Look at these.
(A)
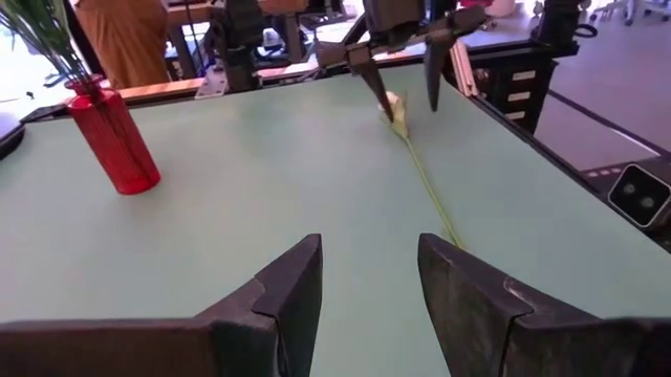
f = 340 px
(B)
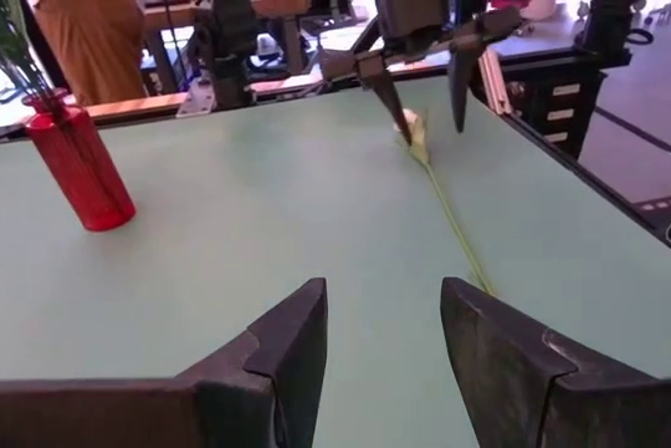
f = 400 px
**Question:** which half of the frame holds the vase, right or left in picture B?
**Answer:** left

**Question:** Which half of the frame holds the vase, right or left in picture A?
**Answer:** left

